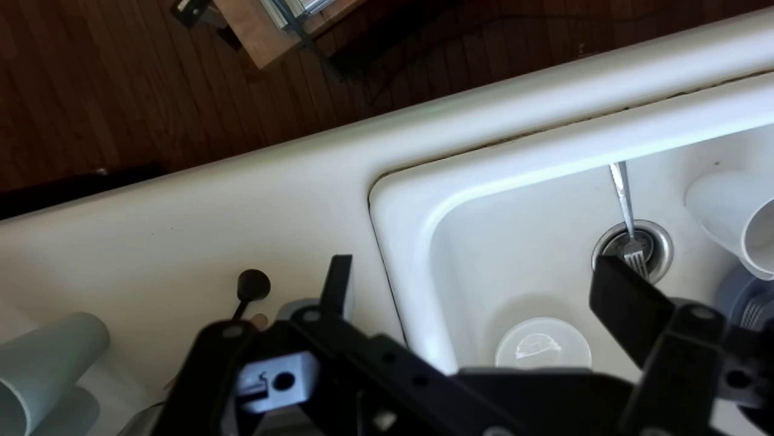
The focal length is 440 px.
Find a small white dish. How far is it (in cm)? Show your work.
Location: (543, 348)
Edges: (499, 343), (587, 341)
Size in the image = sqrt((587 - 499)**2 + (343 - 341)**2) = 88 px
Physical size ~ 12.8 cm
Depth = focal length * physical size / size in the image = 440 * 12.8 / 88 = 64.0 cm
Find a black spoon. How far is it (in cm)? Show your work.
Location: (254, 285)
Edges: (236, 293), (267, 296)
Size in the image = sqrt((267 - 236)**2 + (296 - 293)**2) = 31 px
Physical size ~ 3.1 cm
Depth = focal length * physical size / size in the image = 440 * 3.1 / 31 = 44.0 cm
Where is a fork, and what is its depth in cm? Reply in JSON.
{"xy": [626, 209], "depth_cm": 62.3}
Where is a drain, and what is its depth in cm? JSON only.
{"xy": [661, 247], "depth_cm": 64.2}
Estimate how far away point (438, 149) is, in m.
0.417
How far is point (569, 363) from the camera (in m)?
0.664
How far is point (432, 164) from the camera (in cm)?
41.0
